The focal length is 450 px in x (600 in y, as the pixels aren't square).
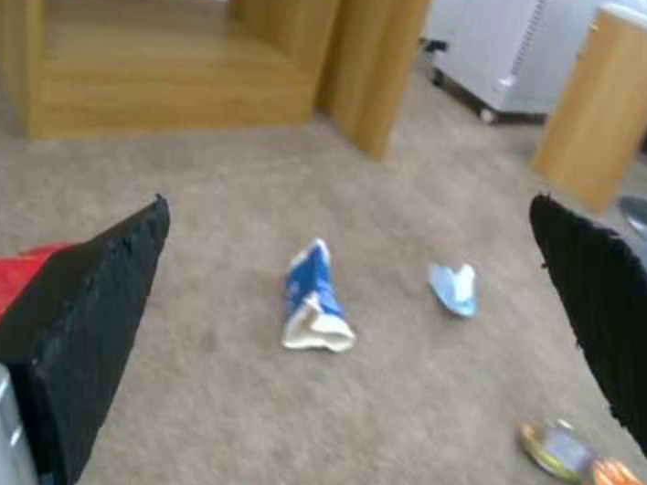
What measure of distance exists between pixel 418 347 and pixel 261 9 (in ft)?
2.37

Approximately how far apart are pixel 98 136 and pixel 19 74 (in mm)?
120

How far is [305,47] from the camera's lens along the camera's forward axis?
94.5 cm

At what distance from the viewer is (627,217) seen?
131.2cm

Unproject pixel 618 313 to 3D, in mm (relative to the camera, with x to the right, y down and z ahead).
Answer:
(61, 11, 93)

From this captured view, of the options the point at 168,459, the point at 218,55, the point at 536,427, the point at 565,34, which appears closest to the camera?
the point at 168,459

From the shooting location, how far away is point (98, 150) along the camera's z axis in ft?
2.19

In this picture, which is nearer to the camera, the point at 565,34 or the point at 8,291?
the point at 8,291

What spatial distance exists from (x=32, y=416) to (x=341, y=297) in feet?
1.84

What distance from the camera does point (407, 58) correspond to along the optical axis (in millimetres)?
885

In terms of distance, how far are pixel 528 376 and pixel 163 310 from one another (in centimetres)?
50.4

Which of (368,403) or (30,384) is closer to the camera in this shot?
(30,384)

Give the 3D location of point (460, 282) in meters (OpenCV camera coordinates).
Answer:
(0.209, 0.044, 0.681)

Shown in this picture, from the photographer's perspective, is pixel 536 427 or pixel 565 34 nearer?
pixel 536 427

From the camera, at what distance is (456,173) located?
1.10 metres

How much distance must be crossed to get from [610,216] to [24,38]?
142.3cm

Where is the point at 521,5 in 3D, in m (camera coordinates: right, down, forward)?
(0.637, -0.572, 1.397)

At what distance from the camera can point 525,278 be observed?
0.85 m

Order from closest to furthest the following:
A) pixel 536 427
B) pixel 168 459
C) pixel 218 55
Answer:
pixel 168 459
pixel 536 427
pixel 218 55

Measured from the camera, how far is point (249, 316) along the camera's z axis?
1.785 ft

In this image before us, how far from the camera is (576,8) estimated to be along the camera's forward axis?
1525 millimetres

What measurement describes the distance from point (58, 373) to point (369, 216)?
0.75 m

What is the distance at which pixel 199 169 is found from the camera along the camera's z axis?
72.5 cm
